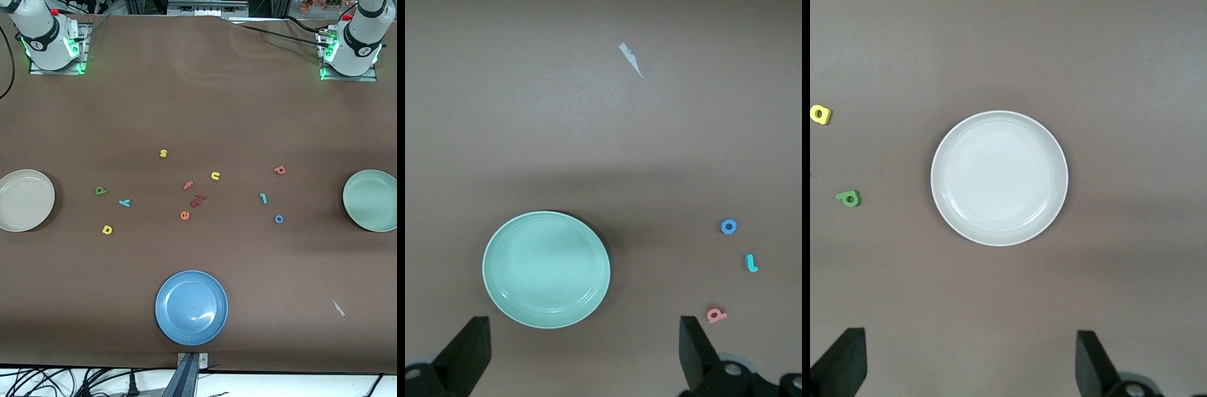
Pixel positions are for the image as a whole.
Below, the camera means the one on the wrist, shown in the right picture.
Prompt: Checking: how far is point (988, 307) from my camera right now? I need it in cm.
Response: 58.9 cm

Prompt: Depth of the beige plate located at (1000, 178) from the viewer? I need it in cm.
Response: 53.8 cm

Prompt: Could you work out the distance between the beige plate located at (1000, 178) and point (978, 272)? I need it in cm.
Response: 16.0 cm

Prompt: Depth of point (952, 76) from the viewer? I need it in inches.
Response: 20.0 in

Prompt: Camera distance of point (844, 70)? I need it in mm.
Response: 501 mm

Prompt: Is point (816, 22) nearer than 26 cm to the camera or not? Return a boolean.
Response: False

